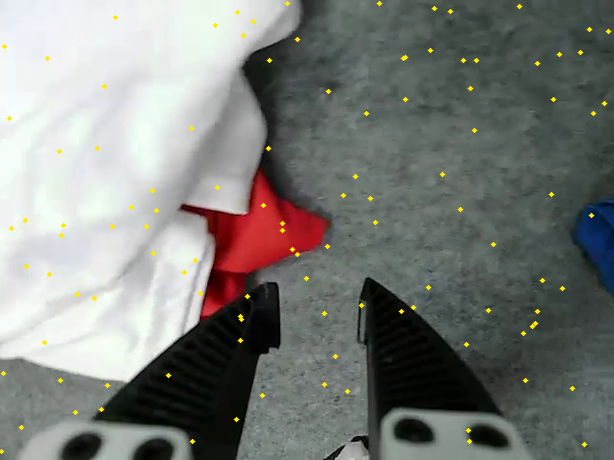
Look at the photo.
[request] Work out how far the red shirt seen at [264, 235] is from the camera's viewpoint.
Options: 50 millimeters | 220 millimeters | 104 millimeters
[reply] 220 millimeters
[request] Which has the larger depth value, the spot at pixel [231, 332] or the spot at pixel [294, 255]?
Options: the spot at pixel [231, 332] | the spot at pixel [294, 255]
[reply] the spot at pixel [294, 255]
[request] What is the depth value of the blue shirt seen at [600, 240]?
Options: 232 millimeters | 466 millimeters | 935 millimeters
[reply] 232 millimeters
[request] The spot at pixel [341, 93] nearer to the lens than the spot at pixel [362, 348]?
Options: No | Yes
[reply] Yes
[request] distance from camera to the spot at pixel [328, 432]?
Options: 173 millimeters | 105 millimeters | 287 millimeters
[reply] 287 millimeters
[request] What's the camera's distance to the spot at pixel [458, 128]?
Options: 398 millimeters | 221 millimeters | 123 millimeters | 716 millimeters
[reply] 221 millimeters
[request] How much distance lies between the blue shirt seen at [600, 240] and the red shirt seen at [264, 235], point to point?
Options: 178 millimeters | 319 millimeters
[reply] 178 millimeters
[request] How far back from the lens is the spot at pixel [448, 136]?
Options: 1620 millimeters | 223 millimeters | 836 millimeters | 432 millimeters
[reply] 223 millimeters
